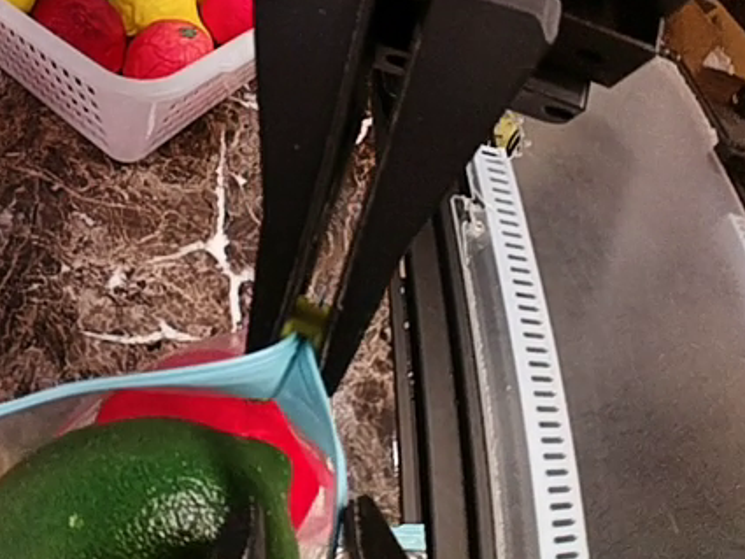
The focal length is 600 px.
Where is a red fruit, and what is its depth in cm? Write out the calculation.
Pixel: (167, 44)
Opposite edges: (125, 67), (199, 30)
Size in pixels = √((199 - 125)² + (67 - 30)²) = 83 px
Physical size ≈ 5.4 cm
Depth = focal length · physical size / size in pixels = 600 · 5.4 / 83 = 39.0 cm
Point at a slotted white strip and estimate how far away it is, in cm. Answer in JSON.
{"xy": [560, 517], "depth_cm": 30.5}
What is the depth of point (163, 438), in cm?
10.5
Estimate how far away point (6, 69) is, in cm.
39.4
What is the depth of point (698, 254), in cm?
50.5
